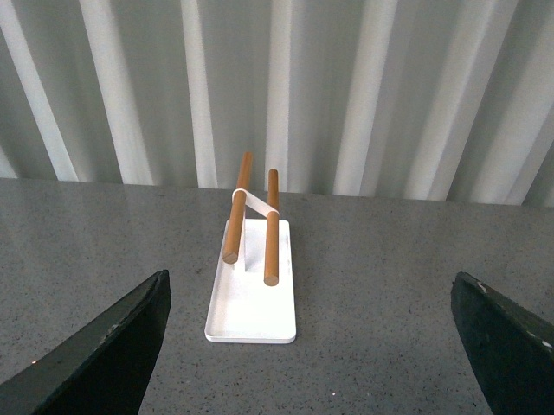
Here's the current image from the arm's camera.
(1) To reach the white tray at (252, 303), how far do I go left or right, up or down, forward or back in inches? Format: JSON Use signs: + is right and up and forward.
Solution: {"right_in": -1.6, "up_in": -10.0, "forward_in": 9.8}
